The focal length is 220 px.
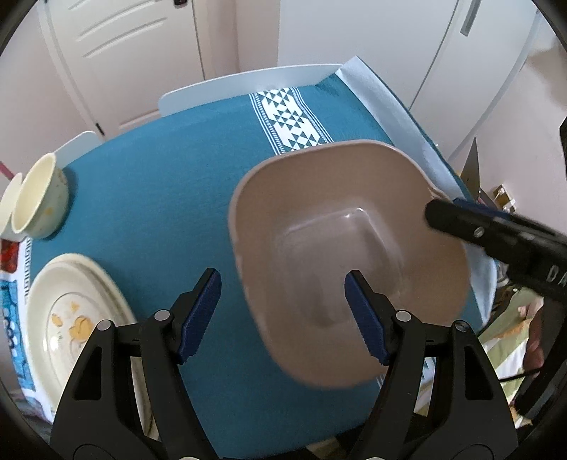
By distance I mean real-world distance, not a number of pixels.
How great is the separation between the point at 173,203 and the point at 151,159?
0.231 feet

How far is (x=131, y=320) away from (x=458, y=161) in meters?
1.58

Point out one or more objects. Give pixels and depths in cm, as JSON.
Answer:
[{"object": "cloth", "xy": [170, 184], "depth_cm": 18.8}]

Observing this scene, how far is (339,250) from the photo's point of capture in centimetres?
16.4

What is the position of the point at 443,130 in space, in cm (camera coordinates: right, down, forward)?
(71.5, -41.5, 70.3)

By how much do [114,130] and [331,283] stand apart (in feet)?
4.84

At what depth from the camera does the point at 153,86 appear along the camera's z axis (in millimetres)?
842

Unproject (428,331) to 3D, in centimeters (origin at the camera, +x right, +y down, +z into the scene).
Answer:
(5.5, 4.1, 6.1)

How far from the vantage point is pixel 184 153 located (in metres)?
0.20

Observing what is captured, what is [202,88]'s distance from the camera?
21.3cm

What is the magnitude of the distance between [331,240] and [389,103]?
18.2 cm

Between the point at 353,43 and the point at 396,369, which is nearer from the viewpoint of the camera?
the point at 396,369

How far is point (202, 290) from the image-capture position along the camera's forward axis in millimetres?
87

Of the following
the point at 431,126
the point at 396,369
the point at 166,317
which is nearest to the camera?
the point at 396,369

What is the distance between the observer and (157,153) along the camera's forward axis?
0.664 feet

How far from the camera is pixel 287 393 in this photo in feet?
0.41

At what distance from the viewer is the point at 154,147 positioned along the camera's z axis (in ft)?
0.68

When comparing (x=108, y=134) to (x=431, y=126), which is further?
(x=108, y=134)
